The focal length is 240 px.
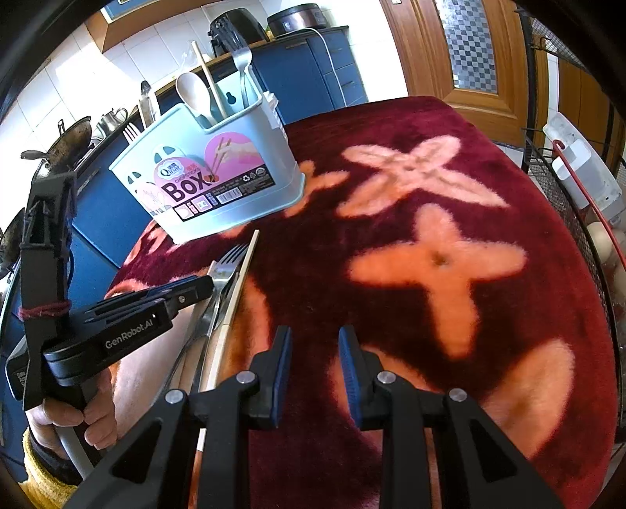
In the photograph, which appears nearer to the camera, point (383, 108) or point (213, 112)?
point (213, 112)

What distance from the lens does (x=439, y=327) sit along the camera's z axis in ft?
0.35

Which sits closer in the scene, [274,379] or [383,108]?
[274,379]

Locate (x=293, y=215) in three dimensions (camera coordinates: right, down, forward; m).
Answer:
(-0.019, -0.051, 0.214)

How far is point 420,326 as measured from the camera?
11.2 centimetres

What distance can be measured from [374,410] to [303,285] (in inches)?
3.90

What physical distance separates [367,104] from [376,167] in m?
0.24

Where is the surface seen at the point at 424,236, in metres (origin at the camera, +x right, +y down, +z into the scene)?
(0.071, -0.023, 0.142)

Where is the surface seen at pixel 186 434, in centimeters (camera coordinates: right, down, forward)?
(-4.1, 5.2, 5.5)

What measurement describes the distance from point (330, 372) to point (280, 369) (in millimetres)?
39

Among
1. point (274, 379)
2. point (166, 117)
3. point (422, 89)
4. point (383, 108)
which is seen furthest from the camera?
point (422, 89)

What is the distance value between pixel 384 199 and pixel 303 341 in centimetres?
12.7

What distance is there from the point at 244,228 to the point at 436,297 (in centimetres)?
18.3

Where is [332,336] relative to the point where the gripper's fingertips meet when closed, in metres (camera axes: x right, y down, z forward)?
(0.009, -0.001, -0.002)

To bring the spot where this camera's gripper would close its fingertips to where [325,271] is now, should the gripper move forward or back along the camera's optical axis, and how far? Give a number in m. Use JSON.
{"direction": "forward", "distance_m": 0.027}

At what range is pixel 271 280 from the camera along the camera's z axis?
0.551 ft

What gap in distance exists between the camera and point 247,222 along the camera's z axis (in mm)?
235

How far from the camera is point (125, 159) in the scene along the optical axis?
0.17 meters

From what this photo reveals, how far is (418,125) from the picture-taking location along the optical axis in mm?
248

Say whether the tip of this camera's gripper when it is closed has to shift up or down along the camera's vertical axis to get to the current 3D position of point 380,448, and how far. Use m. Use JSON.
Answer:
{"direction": "down", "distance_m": 0.044}

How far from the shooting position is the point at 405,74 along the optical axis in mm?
940

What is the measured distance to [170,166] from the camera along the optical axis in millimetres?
182

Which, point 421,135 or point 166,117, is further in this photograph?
point 421,135

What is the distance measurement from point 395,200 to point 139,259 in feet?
1.18

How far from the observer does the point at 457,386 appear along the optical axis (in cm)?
8.8

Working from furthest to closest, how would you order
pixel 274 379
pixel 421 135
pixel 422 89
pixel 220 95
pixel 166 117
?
1. pixel 422 89
2. pixel 421 135
3. pixel 220 95
4. pixel 166 117
5. pixel 274 379

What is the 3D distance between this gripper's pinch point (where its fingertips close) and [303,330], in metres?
0.01
